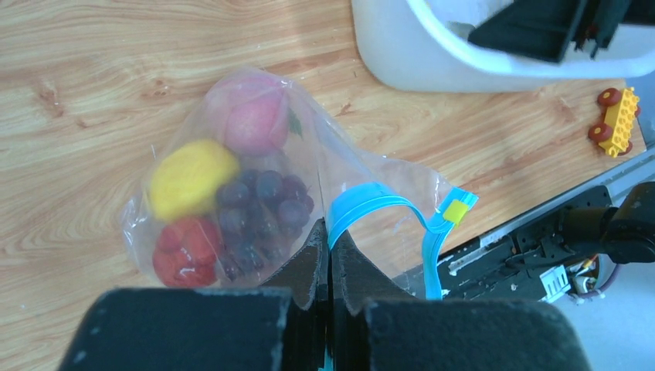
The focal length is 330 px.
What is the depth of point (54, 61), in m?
0.297
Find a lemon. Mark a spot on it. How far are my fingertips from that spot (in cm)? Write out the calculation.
Where the fingertips would meet: at (330, 228), depth ≈ 14.9 cm
Lemon: at (198, 168), depth ≈ 29.1 cm
Forward = object depth − fingertip depth = 29.1 − 14.9 = 14.2 cm
Right of the fingertips ≈ -11.7 cm
Down from the fingertips ≈ -3.6 cm
Distance = √(forward² + right² + down²) = √(14.2² + (-11.7)² + (-3.6)²) = 18.7 cm
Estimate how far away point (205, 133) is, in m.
0.316
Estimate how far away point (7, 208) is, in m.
0.279
